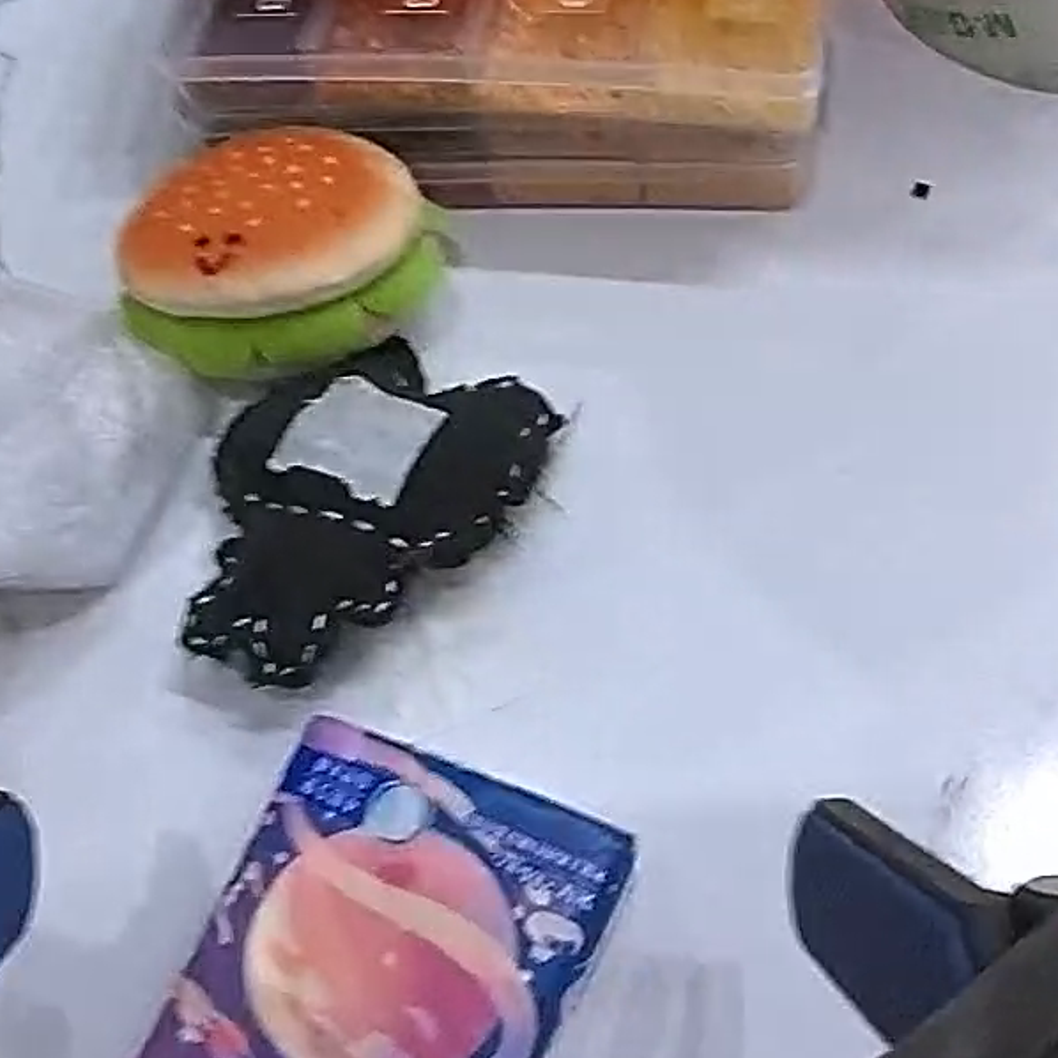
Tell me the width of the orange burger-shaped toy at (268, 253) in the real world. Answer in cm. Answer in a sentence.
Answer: The orange burger-shaped toy at (268, 253) has a width of 5.8cm.
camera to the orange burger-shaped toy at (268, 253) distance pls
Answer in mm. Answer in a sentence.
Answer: Looking through the camera, the orange burger-shaped toy at (268, 253) is about 227mm away.
